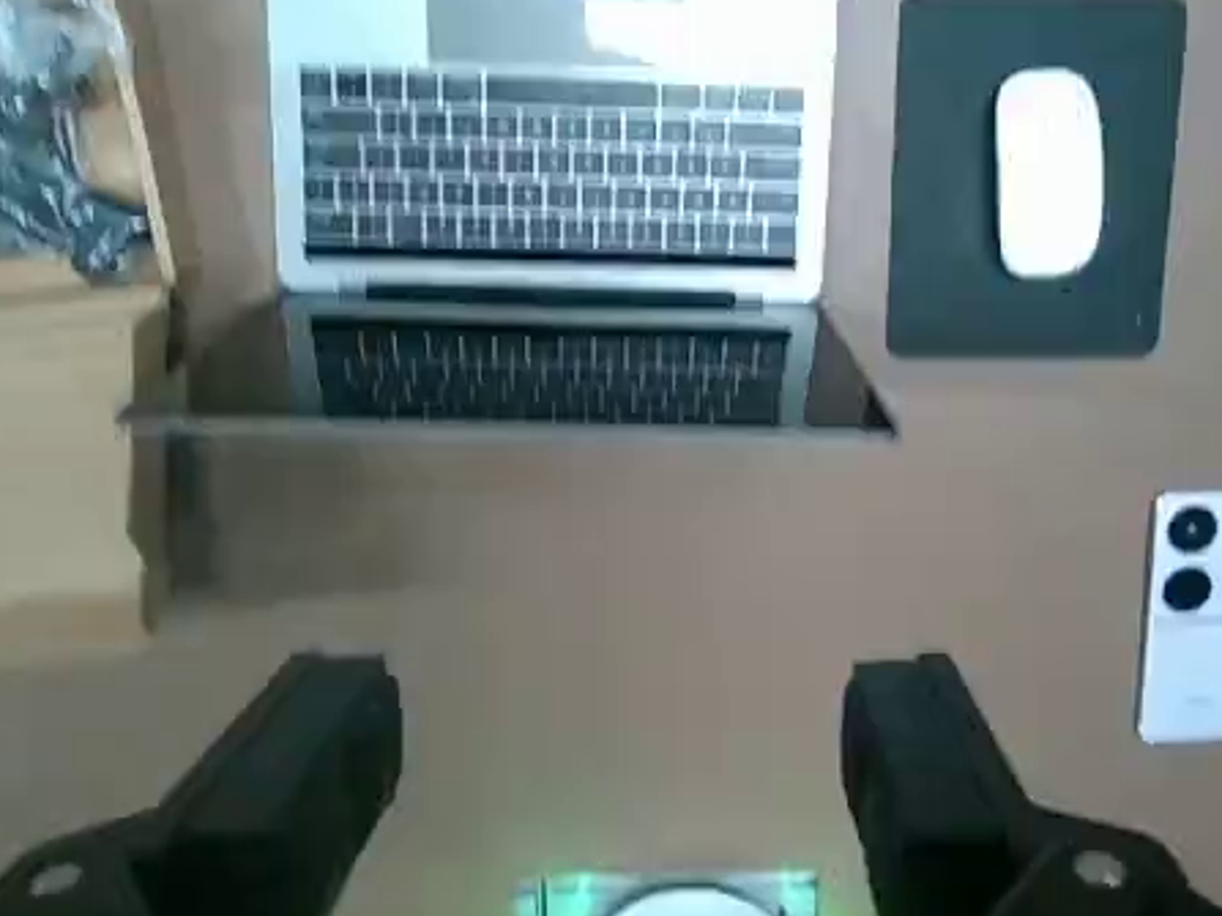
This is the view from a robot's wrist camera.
In this photo, which edge of the white mouse faces toward the laptop: left or right?

left

If someone pokes the right side of the white mouse from the camera's perspective, does it slide farther or closer with respect to the laptop?

closer

